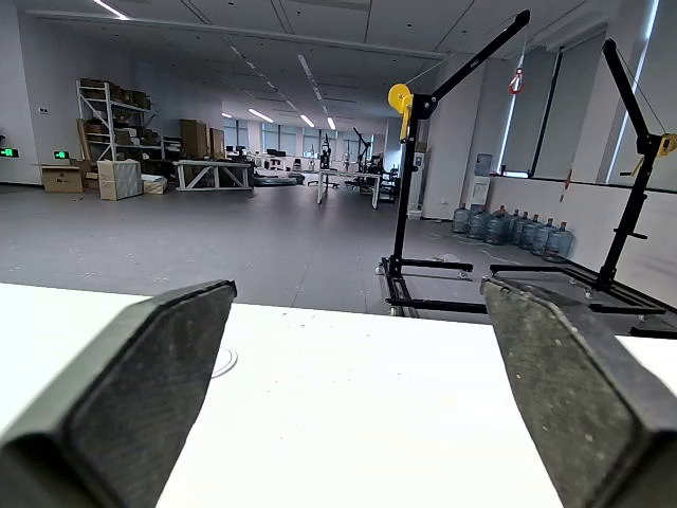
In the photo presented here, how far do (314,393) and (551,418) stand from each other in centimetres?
25.2

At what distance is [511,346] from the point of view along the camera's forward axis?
0.080 meters

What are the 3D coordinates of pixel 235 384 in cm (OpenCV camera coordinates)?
(-10.1, 10.6, 29.6)

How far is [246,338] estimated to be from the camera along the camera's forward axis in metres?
0.369

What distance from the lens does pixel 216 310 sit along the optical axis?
0.286 ft

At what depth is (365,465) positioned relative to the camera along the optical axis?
230 millimetres

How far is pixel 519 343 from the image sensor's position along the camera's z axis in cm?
7.7

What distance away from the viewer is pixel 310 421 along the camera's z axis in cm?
26.2

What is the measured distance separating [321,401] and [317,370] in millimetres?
42

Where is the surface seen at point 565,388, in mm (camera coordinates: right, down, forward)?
(43, 23, 62)

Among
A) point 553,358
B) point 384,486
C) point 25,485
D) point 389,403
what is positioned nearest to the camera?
point 25,485

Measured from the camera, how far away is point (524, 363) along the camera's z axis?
7.5cm

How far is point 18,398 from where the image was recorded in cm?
25.9

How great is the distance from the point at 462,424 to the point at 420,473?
6.6 centimetres

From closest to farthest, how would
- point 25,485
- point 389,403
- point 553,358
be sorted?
point 25,485 → point 553,358 → point 389,403

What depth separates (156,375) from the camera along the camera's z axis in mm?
64

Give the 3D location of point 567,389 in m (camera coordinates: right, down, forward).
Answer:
(0.043, 0.023, 0.062)

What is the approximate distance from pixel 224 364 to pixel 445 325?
0.283 m

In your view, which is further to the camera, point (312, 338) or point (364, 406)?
point (312, 338)

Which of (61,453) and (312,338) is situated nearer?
(61,453)

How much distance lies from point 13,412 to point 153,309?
30.2 centimetres

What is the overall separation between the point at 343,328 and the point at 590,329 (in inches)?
13.82

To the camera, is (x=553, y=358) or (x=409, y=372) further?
(x=409, y=372)
